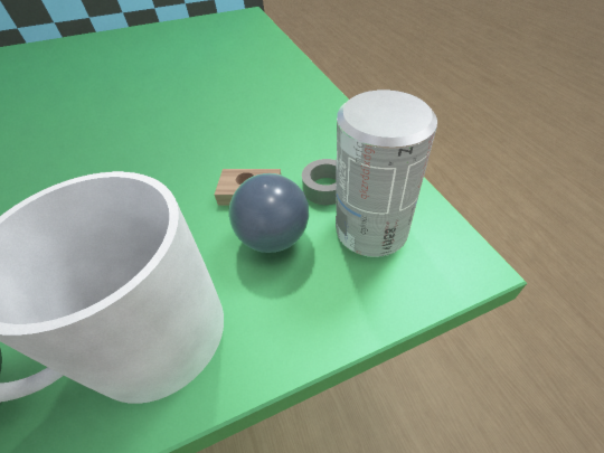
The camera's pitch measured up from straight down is 41 deg.
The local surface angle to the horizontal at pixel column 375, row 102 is 0 deg.
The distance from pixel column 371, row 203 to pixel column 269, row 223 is 7.7 cm.
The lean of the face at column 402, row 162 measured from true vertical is 0 deg.
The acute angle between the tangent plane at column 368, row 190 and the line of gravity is 0 deg.
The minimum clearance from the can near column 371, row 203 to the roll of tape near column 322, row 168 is 1.3 cm.
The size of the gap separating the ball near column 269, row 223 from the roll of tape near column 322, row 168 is 2.5 cm.
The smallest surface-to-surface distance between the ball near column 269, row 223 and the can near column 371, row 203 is 2.3 cm.
